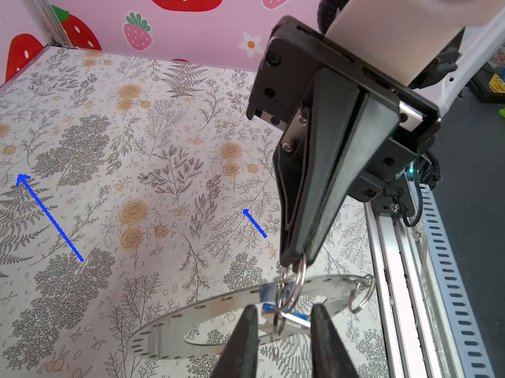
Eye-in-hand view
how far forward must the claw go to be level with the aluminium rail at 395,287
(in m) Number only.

0.198

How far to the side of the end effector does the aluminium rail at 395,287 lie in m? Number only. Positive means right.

+0.161

